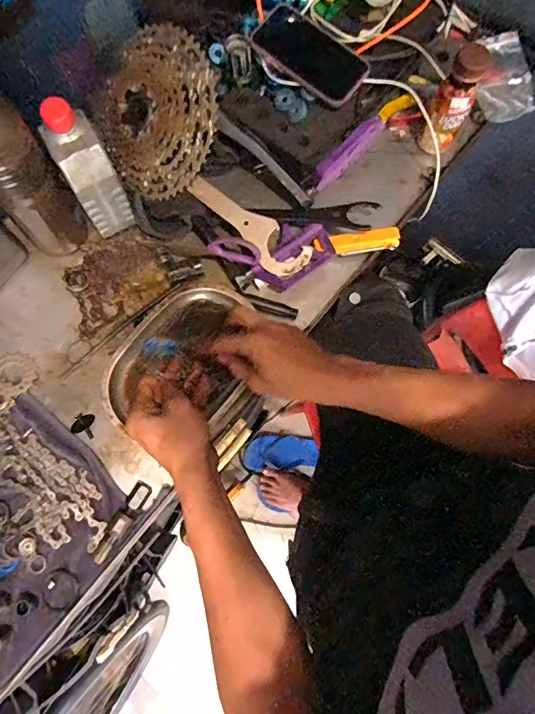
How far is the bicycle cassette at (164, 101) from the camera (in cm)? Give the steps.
Endpoints: (155, 23), (155, 200)
True span ≈ 22.5 cm
Span in the image = 200 - 23 = 177 px
Focal length ≈ 450 px
Depth = focal length · true span / span in the image = 450 · 22.5 / 177 = 57.2 cm
